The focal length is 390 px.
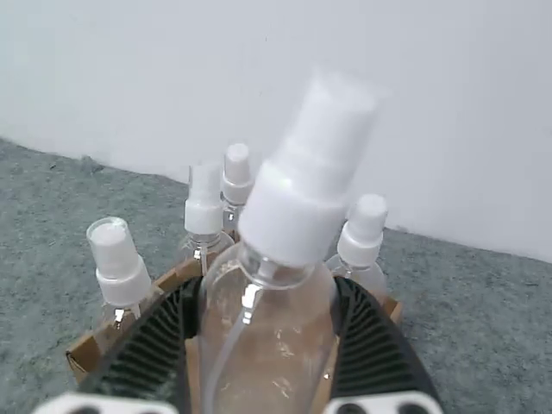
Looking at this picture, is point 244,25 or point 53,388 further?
point 244,25

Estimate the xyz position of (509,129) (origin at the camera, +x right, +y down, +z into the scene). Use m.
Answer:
(0.249, -0.086, 0.430)

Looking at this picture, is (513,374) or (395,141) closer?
(513,374)

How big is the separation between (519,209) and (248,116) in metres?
0.36

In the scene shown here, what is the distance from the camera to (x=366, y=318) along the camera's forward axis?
4.25 inches

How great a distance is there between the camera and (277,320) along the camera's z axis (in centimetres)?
11.0

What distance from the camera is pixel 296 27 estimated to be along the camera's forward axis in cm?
44.8

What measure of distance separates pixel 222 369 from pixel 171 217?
0.44 m

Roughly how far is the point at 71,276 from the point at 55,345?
9.9cm

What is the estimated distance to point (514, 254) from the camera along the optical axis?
48.2 cm

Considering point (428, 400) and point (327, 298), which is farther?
point (327, 298)

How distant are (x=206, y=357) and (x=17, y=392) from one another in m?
0.29

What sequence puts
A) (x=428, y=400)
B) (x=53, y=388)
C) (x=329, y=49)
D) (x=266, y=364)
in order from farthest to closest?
(x=329, y=49) → (x=53, y=388) → (x=266, y=364) → (x=428, y=400)

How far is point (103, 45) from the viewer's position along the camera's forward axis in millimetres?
533

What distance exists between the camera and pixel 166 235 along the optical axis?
50.3cm

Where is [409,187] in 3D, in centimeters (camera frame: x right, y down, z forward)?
(16.3, -2.6, 50.6)

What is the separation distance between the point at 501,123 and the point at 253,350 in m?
0.42

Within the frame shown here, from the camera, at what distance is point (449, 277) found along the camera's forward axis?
17.68 inches

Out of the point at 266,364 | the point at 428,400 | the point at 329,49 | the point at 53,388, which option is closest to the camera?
the point at 428,400

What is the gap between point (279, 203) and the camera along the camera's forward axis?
0.09 metres

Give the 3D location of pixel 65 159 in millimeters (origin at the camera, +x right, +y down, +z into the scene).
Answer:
(-360, -79, 645)

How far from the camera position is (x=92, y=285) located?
1.404 feet
